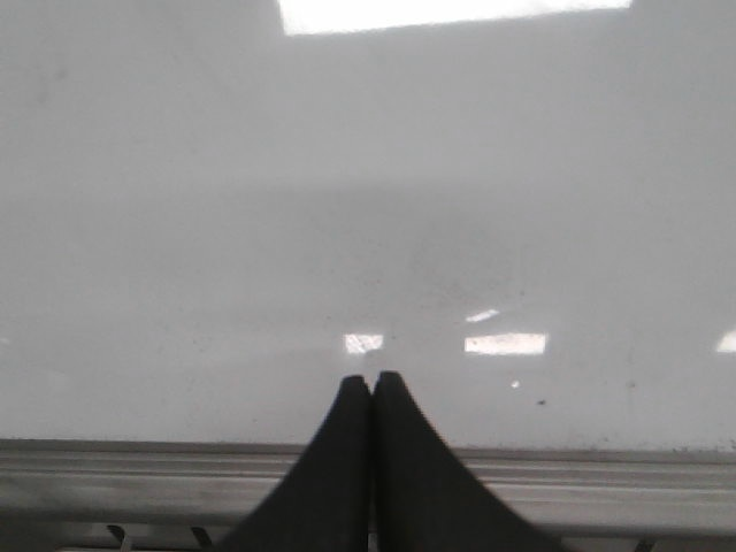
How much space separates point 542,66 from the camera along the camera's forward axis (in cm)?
15.8

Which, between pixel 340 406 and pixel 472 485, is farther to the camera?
pixel 340 406

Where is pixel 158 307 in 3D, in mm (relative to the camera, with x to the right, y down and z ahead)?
(-62, 13, 164)

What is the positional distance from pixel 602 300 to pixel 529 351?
0.077 feet

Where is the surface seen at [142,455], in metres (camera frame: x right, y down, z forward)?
(-0.065, 0.054, 0.161)

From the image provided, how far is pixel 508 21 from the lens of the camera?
0.159 metres

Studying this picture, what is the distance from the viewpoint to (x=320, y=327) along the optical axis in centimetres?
15.9

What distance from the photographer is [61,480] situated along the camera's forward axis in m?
0.160

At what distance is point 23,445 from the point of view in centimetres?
16.5

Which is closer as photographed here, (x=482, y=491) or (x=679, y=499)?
(x=482, y=491)

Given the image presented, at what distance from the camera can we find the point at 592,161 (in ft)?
0.507

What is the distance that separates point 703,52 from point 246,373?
153 mm

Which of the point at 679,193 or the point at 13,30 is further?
the point at 13,30

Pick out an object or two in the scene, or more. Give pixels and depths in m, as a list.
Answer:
- rail (597, 477): 0.146 m

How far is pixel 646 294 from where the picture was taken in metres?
0.151

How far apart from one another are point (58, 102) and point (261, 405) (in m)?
0.109

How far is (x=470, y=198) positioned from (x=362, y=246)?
3.3cm

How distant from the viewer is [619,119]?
15.5cm
